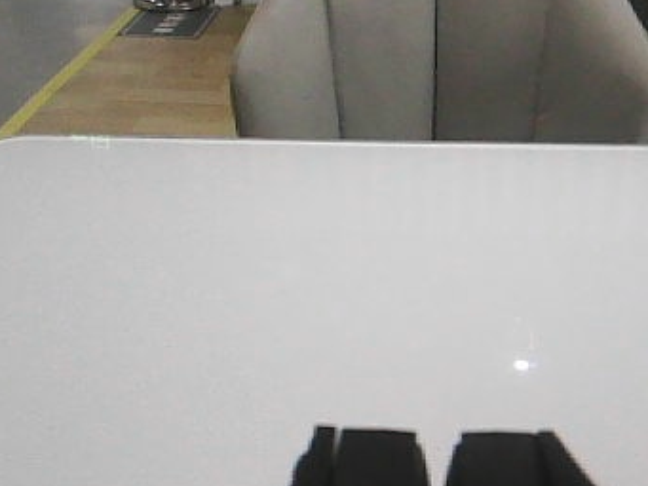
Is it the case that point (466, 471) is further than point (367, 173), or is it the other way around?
point (367, 173)

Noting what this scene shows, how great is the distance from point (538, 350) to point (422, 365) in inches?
3.03

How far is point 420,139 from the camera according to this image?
1.16 metres

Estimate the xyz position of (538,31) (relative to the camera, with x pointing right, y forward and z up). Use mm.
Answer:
(251, 1082, 249)

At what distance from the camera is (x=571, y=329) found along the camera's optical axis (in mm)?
605

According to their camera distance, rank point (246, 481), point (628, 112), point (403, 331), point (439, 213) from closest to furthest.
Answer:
1. point (246, 481)
2. point (403, 331)
3. point (439, 213)
4. point (628, 112)

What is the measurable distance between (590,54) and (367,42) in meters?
0.26

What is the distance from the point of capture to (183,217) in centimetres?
75.8

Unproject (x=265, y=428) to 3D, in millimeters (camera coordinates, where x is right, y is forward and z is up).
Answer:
(-33, 531, -105)

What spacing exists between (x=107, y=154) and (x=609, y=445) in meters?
0.54

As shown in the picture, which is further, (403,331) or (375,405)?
(403,331)

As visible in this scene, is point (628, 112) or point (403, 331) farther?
point (628, 112)

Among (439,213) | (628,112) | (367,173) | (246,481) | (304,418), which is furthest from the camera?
(628,112)

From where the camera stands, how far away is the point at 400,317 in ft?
2.05

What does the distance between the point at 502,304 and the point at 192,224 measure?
0.26m

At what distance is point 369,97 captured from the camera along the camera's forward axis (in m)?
1.12

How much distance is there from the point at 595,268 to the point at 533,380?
0.491 feet

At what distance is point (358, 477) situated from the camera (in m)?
0.10

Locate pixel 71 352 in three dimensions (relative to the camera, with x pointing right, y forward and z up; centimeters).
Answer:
(-15.6, 60.5, -6.9)

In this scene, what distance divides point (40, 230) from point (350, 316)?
0.860ft

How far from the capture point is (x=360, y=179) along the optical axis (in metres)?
0.82

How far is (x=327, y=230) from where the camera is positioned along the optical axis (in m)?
0.73

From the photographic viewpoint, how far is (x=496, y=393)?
0.55 meters
